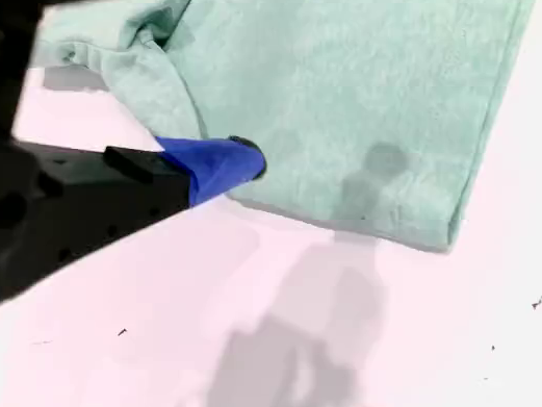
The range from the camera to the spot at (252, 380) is 17 cm.
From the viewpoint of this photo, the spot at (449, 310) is 13 cm away.
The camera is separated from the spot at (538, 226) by 12 cm.
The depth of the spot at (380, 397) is 14 cm.
